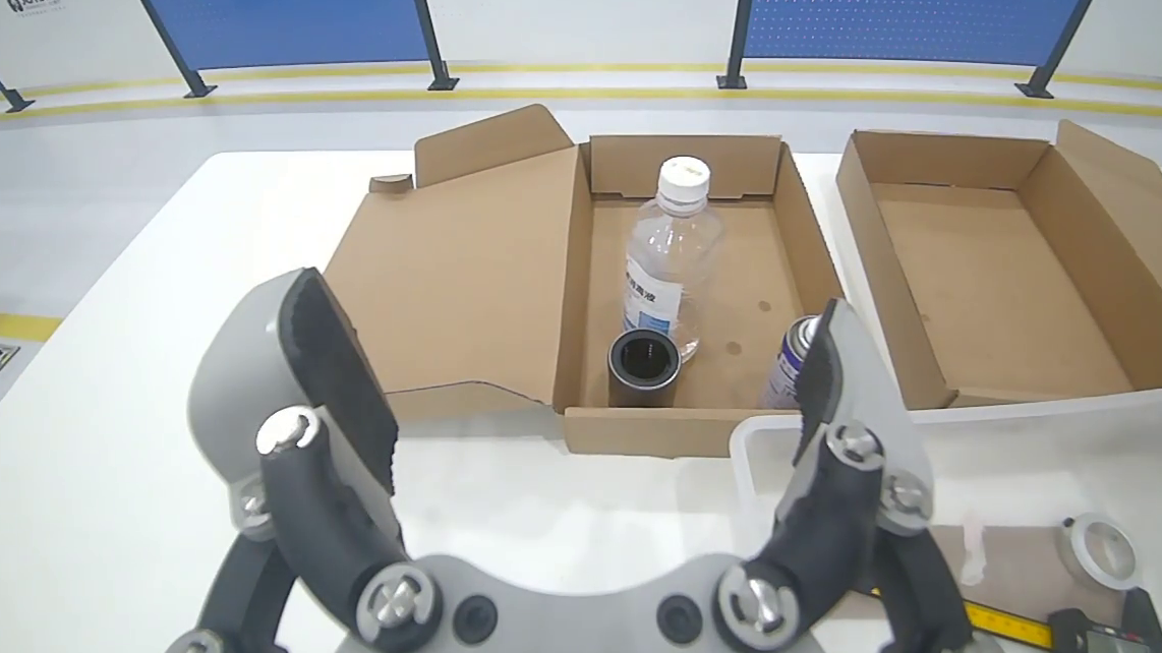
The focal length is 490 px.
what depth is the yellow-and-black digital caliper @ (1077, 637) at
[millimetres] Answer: That's 251 mm.
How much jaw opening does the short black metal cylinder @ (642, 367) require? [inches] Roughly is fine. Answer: 2 in
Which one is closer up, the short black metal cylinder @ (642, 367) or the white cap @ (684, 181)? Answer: The white cap, I think.
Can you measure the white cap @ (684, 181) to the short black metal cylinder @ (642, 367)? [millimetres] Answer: I get 140 mm.
